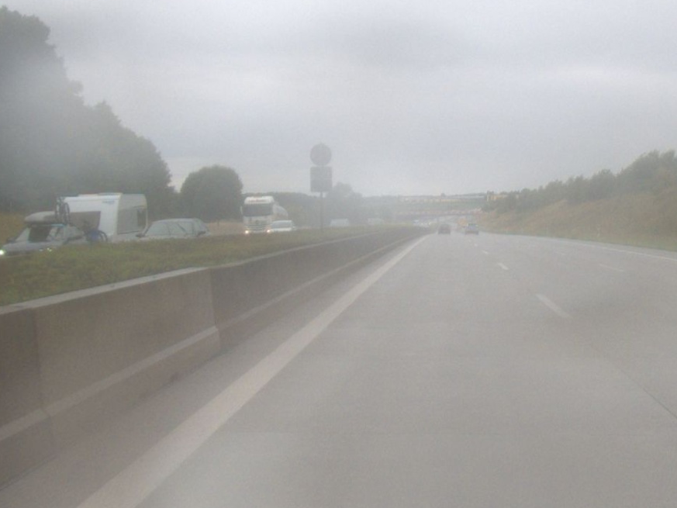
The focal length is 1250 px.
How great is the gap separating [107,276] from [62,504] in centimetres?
949

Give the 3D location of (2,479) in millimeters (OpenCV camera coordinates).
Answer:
(-1907, 1228, 7465)

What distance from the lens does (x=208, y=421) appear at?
31.5 feet

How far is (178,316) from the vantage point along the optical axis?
11.9m

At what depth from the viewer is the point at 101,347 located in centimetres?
950

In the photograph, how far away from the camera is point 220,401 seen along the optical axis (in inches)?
407

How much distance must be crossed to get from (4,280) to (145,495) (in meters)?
9.39

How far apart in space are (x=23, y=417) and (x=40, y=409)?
0.59 m

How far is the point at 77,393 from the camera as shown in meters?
8.85

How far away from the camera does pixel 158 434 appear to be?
29.3 ft

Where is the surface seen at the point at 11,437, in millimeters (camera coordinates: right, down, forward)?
(-1800, 967, 7208)

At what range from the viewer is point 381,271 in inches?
1378

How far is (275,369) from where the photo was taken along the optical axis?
41.8ft

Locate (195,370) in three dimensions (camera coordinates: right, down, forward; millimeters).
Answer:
(-1361, 1065, 12338)

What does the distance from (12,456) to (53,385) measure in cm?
92

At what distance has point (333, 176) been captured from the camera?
43.7 meters

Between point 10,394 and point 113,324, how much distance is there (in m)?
2.31
